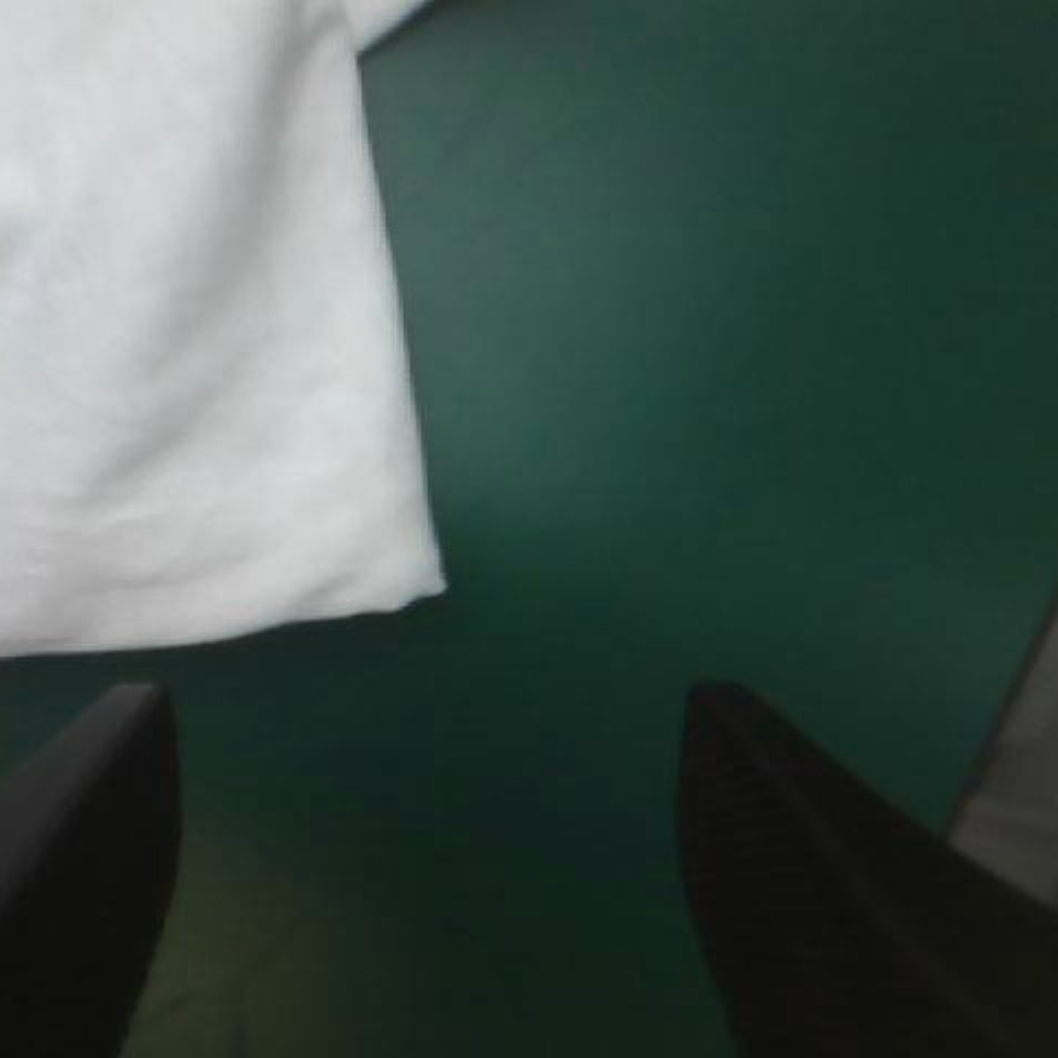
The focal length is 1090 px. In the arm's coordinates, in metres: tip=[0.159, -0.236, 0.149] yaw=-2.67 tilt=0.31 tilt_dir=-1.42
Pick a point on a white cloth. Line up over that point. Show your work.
White cloth: pixel (69, 384)
Where the gripper would land: (389, 620)
Gap right in the image ≈ -0.052 m
Gap up in the image ≈ 0.043 m
Image right, in the arm's axes = (cos(yaw), sin(yaw)) = (cos(-2.67), sin(-2.67)) = (-0.891, -0.454)
Image up, in the arm's axes = (-sin(yaw), cos(yaw)) = (0.454, -0.891)
Move = gap right × image right + gap up × image up = -0.052 × (-0.891, -0.454) + 0.043 × (0.454, -0.891) = (0.066, -0.015) m
New position = tip + move = (0.159, -0.236) + (0.066, -0.015) = (0.225, -0.251) m
Length of the move = √(0.066² + (-0.015)²) = 0.068 m
Lined up already (within 0.02 m)? 0.068 ≥ 0.02, so no
